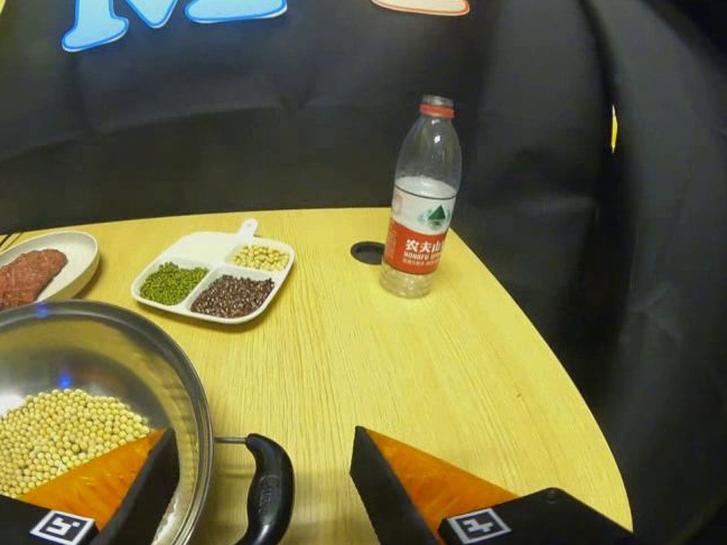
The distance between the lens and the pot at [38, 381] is 7 inches.
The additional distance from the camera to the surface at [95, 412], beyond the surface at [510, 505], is 4 inches.
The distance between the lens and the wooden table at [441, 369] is 12 inches.
